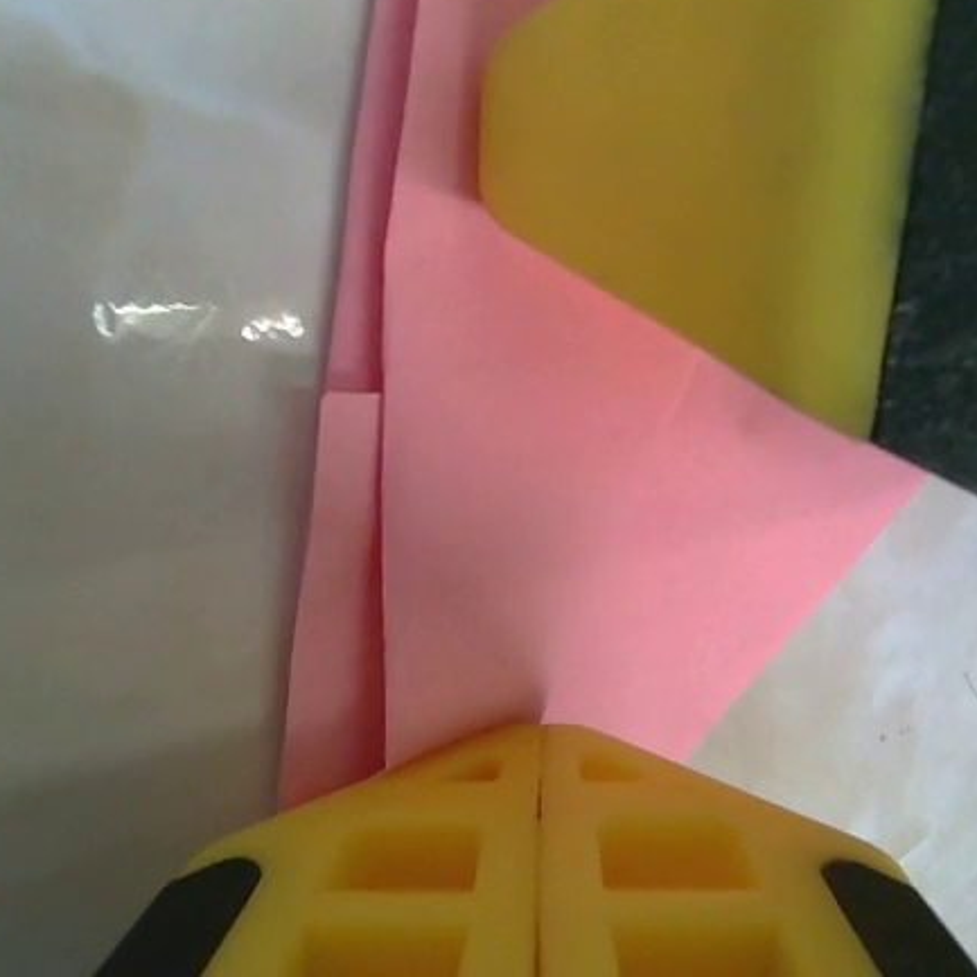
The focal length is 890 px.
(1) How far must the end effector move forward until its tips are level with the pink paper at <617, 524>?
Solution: 1.5 centimetres
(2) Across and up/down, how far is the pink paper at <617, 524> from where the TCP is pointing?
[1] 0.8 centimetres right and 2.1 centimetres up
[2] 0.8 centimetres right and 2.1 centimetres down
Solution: [1] 0.8 centimetres right and 2.1 centimetres up
